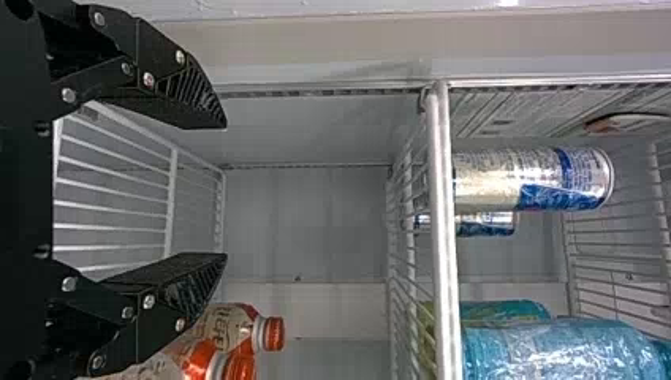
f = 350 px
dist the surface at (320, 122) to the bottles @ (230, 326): 24.9 cm.
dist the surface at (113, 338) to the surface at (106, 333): 0.3 cm.
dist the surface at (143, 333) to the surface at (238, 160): 43.5 cm.
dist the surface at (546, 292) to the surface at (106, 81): 60.7 cm.
